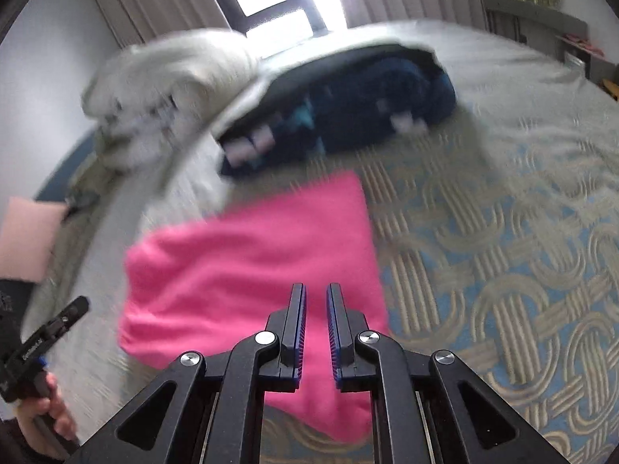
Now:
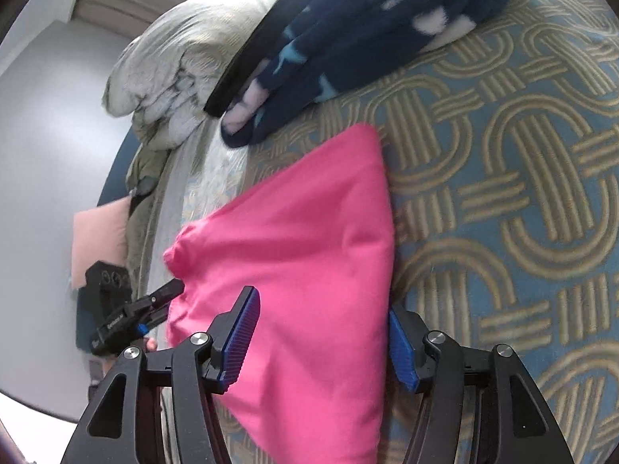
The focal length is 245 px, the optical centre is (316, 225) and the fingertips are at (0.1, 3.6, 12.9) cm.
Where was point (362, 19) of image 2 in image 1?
[360, 109]
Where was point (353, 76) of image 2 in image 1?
[341, 143]
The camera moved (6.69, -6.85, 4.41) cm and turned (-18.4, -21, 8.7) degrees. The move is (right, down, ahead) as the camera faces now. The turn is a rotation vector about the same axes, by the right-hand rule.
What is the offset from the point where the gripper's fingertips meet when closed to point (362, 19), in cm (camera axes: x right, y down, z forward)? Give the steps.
In image 1: (360, 109)
Lens distortion: too large to triangulate
Estimated depth: about 11.2 cm
Right of the camera: about 3.0 cm
Down from the camera: about -13.1 cm
Offset = (right, down, depth) - fingertips = (3.0, -13.1, 11.2) - (0.1, 3.6, 12.9) = (2.9, -16.7, -1.7) cm
If I closed now, would that point be between the fingertips? no
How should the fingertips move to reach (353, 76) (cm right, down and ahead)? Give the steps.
In image 1: (341, 143)
Lens distortion: significant, but it mostly cancels in the depth
With the camera's turn undone = (341, 143) rotated by (18.4, 21, -8.7) degrees = (431, 11)
Disparity in x = 431 - 353 = 78 px
Pixels from centre = 431 - 316 = 115 px
Depth = (focal length * move right - pixels from centre * move ahead) / disparity = (245 * 6.69 - 115 * 4.41) / 78 = (1639.05 - 507.15) / 78 = 1131.9 / 78 = 14.5 cm
Right of the camera: about 2.6 cm
Down from the camera: about -10.4 cm
Offset = (right, down, depth) - fingertips = (2.6, -10.4, 14.5) - (0.1, 3.6, 12.9) = (2.5, -14.0, 1.6) cm
If I closed now, would that point be between the fingertips? no
